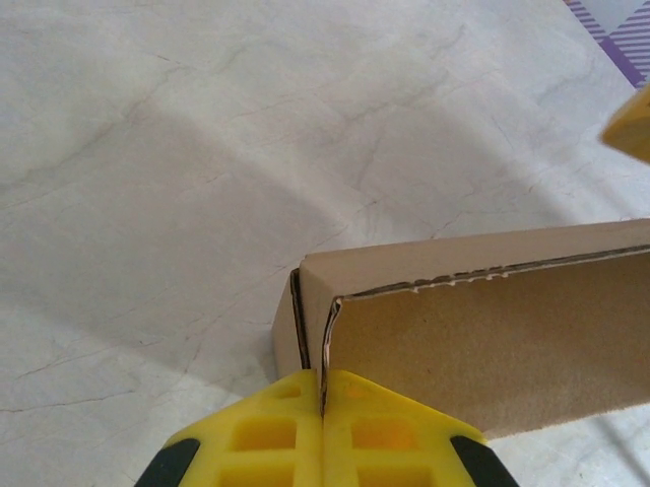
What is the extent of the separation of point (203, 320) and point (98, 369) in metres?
0.060

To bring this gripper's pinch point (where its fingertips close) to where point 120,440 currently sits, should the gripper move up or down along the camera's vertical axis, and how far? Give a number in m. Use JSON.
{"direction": "down", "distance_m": 0.065}

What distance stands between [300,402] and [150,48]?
325 mm

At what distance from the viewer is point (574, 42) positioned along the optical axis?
1.770 ft

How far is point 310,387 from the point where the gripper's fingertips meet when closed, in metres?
0.013

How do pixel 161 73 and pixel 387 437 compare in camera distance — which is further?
pixel 161 73

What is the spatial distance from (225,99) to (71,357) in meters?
0.210

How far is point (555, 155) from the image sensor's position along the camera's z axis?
1.374ft

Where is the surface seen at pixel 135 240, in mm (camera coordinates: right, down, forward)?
(-114, -2, 246)

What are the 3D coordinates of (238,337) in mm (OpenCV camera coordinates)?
(-49, 56, 242)

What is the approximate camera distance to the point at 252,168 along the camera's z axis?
294 mm

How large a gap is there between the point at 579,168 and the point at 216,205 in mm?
384

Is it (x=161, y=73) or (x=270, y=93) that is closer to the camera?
(x=161, y=73)

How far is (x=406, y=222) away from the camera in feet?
1.046

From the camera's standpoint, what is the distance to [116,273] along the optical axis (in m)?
0.235

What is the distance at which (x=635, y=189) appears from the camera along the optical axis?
1.445ft

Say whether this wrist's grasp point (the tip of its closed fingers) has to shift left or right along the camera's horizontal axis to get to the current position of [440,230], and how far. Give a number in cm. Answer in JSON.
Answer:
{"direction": "right", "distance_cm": 9.8}

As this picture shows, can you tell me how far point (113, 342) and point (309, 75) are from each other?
26.5 cm

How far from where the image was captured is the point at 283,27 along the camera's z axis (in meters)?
0.368

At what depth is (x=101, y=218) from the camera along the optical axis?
24.5cm

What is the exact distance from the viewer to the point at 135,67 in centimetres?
29.9

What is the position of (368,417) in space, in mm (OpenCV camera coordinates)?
(9, 31, 70)

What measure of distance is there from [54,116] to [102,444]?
20.8 centimetres

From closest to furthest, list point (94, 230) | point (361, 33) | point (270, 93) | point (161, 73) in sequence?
point (94, 230), point (161, 73), point (270, 93), point (361, 33)

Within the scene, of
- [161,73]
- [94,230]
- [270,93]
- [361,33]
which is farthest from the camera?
[361,33]

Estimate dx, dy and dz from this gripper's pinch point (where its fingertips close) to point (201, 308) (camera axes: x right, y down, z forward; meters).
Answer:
(-0.072, 0.004, 0.149)

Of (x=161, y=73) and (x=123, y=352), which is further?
(x=161, y=73)
